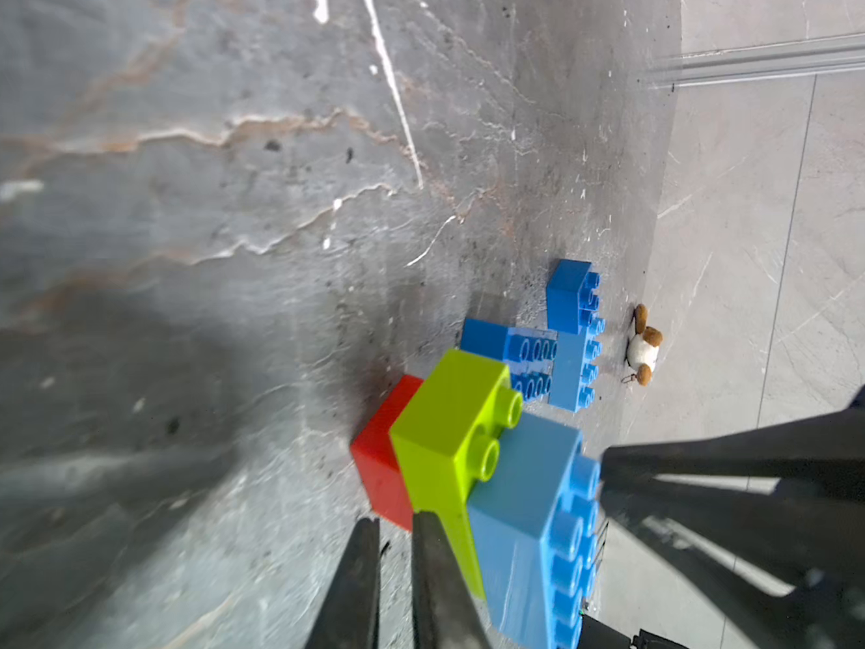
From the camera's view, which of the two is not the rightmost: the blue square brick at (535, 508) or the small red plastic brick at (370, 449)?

the small red plastic brick

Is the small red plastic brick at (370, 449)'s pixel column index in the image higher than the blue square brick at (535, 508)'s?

no

